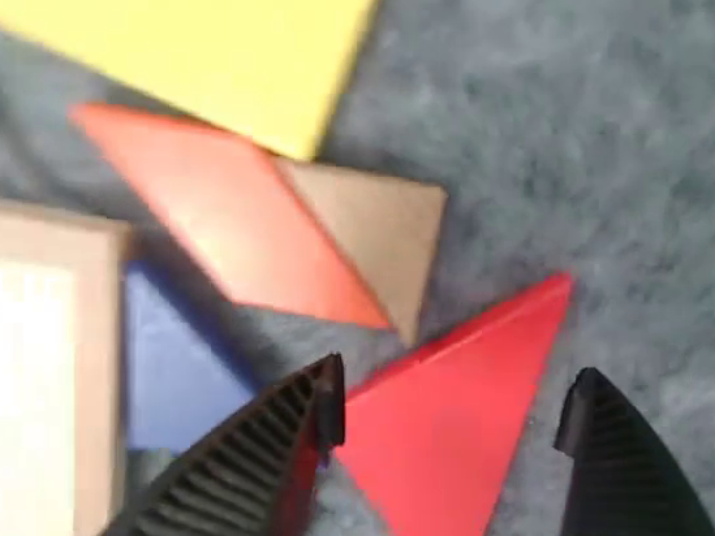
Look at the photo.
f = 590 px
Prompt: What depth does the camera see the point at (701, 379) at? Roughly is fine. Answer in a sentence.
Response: The distance between the camera and the point at (701, 379) comes out to 14 centimeters.

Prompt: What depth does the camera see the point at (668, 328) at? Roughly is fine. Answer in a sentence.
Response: The distance between the camera and the point at (668, 328) comes out to 13 centimeters.

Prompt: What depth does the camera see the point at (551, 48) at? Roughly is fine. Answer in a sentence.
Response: The distance between the camera and the point at (551, 48) comes out to 12 centimeters.

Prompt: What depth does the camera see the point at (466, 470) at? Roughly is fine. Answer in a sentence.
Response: The distance between the camera and the point at (466, 470) comes out to 14 centimeters.

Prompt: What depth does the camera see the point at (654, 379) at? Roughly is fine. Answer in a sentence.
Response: The distance between the camera and the point at (654, 379) comes out to 14 centimeters.

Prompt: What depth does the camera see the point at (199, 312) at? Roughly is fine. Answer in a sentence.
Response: The distance between the camera and the point at (199, 312) comes out to 14 centimeters.

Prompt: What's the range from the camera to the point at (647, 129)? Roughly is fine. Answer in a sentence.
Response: The point at (647, 129) appears at a camera distance of 12 centimeters.

